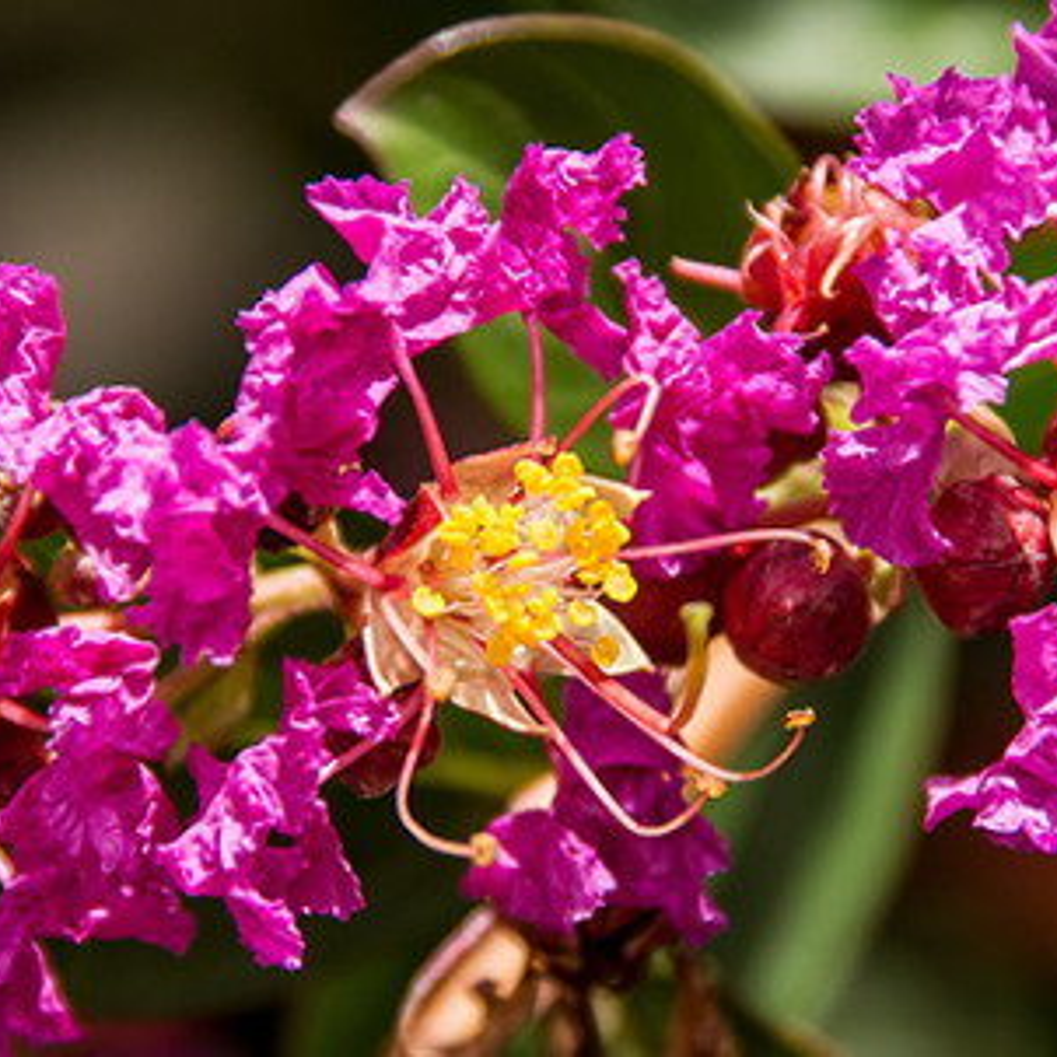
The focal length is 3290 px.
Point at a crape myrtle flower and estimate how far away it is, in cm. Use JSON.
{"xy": [505, 537], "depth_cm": 16.6}
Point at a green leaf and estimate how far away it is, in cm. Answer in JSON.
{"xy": [582, 113], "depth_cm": 19.3}
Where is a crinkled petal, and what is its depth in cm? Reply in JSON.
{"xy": [278, 817], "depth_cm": 15.9}
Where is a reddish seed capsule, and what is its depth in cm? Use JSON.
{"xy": [820, 253], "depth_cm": 17.1}
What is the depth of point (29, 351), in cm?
16.1
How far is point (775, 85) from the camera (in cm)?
23.1
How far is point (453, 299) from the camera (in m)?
0.163
